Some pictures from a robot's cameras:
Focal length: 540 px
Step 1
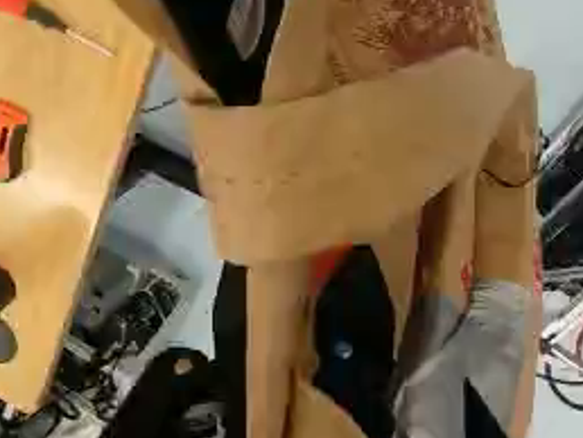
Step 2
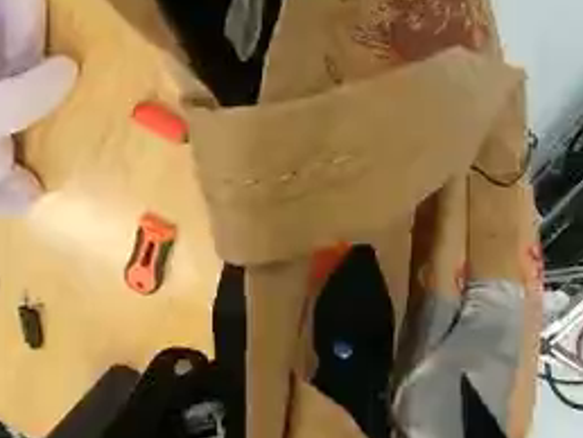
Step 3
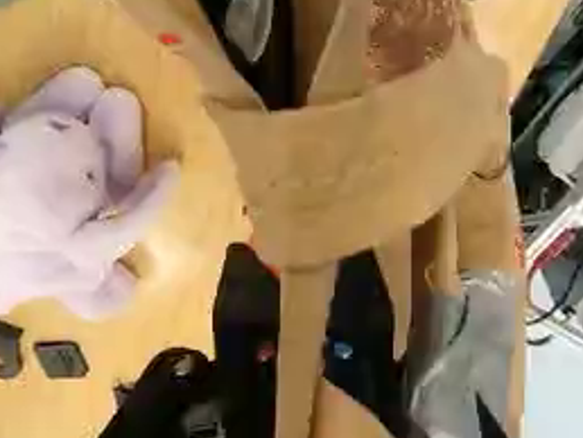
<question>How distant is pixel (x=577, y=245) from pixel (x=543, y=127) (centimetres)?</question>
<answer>19.3 cm</answer>
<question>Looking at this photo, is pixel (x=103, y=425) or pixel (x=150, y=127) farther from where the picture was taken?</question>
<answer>pixel (x=103, y=425)</answer>
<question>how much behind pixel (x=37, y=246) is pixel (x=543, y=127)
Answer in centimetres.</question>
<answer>38.3 cm</answer>
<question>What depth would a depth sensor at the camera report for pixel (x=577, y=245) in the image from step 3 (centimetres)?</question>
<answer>86.1 cm</answer>
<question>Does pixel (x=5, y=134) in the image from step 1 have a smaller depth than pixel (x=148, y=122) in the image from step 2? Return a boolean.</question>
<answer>false</answer>
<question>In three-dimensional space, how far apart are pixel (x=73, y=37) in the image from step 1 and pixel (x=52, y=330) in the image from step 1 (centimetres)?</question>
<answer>43.2 cm</answer>
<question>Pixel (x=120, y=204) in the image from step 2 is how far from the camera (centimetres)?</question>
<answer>67.4 cm</answer>
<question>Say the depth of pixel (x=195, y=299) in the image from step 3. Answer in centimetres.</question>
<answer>70.5 cm</answer>
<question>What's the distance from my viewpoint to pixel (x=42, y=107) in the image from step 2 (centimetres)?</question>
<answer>56.2 cm</answer>
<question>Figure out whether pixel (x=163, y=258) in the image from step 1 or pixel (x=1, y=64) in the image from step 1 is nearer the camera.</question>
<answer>pixel (x=1, y=64) in the image from step 1</answer>
